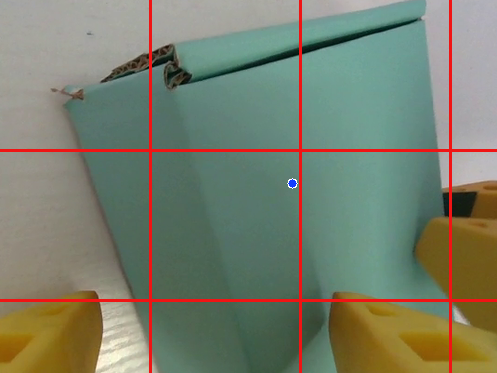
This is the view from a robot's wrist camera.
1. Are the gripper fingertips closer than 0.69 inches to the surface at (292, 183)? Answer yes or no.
No
